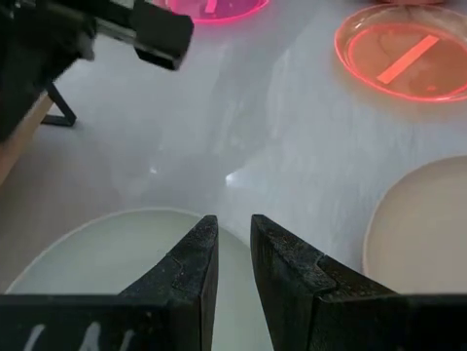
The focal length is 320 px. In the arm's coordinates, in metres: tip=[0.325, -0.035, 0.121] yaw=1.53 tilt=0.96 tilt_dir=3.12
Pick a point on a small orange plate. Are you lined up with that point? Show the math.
Small orange plate: pixel (418, 50)
Where the gripper would land if lowered vertically: (227, 313)
Error right in the picture ≈ 0.219 m
Error up in the picture ≈ 0.262 m
Picture right, in the arm's axes = (cos(yaw), sin(yaw)) = (cos(1.53), sin(1.53)) = (0.041, 0.999)
Picture up, in the arm's axes = (-sin(yaw), cos(yaw)) = (-0.999, 0.041)
Move = error right × picture right + error up × picture up = 0.219 × (0.041, 0.999) + 0.262 × (-0.999, 0.041) = (-0.253, 0.230) m
Goal = tip + move = (0.325, -0.035) + (-0.253, 0.230) = (0.072, 0.195) m
Length of the move = √((-0.253)² + 0.230²) = 0.342 m
Lined up (within 0.02 m)? 0.342 ≥ 0.02, so no
